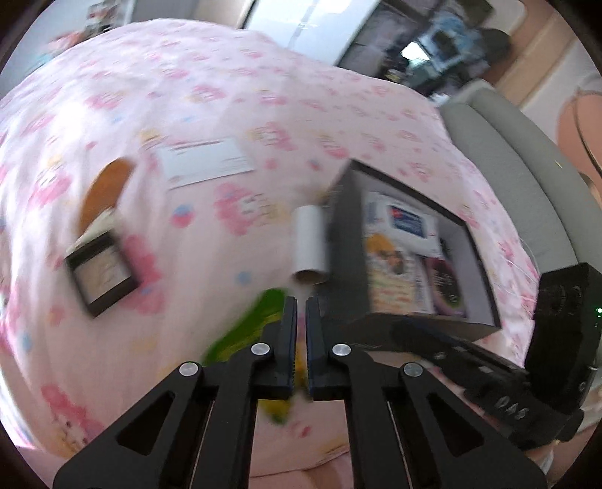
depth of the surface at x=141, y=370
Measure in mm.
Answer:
Roughly 154 mm from the viewpoint.
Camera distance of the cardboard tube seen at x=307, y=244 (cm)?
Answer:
It's 28.2 cm away.
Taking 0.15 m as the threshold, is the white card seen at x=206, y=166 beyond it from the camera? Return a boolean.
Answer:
True
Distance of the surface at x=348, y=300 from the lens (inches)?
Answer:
Roughly 8.7 in.
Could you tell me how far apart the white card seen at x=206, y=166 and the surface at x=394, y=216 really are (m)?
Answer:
I'd say 0.292 m.
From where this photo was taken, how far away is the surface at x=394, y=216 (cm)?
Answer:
It's roughly 33.7 cm from the lens.
